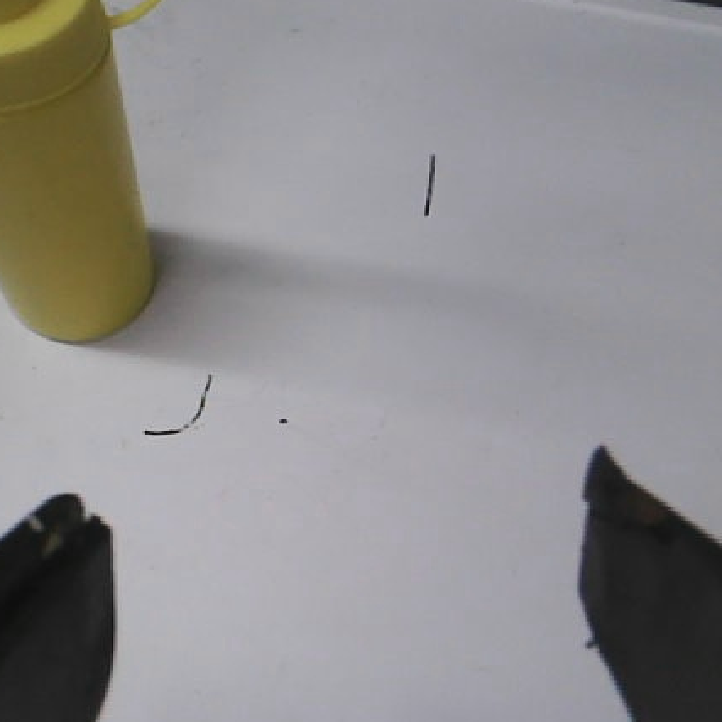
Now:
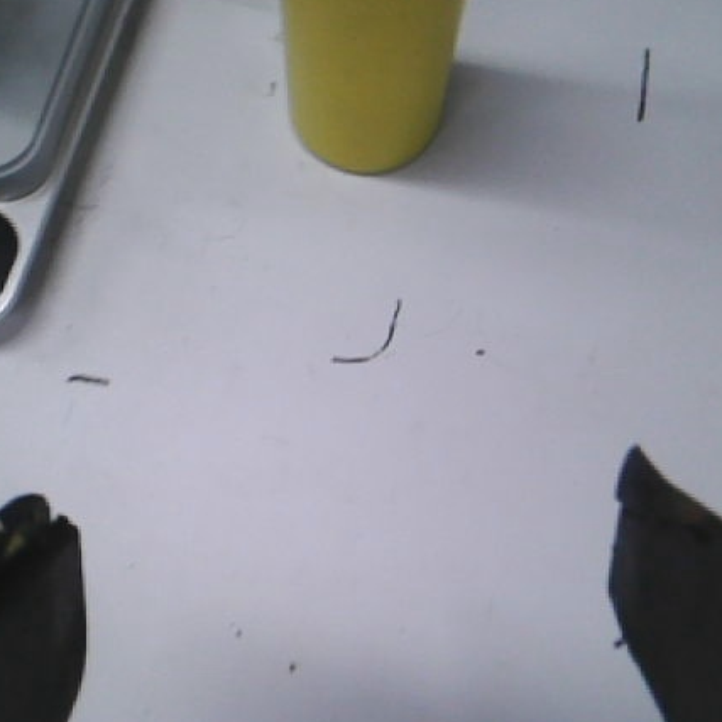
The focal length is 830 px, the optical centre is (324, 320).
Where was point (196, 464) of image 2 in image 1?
hidden
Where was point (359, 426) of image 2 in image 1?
[168, 494]
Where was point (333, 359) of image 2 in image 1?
[146, 432]
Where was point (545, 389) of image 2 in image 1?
[341, 453]
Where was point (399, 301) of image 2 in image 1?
[210, 377]
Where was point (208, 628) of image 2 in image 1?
hidden
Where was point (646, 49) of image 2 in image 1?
[430, 161]
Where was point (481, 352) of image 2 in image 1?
[284, 421]
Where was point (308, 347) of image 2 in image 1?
[123, 422]
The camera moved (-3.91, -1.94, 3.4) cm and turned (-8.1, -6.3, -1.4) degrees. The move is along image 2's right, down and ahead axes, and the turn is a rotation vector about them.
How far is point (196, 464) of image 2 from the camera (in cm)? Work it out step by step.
In image 1: hidden, so can't triangulate
Estimated depth ~ 30.6 cm
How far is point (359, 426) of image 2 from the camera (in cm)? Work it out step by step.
In image 1: (168, 494)
Lens distortion: small
With the camera's turn undone = (168, 494) rotated by (8.1, 6.3, 1.4) degrees = (260, 370)
Disparity in x = 260 - 359 = -99 px
Pixels from centre = 260 - 324 = -64 px
Depth = (focal length * move right - pixels from centre * move ahead) / disparity = (830 * (-3.91) - (-64) * 3.4) / (-99) = (-3245.3 - (-217.6)) / (-99) = -3027.7 / (-99) = 30.6 cm
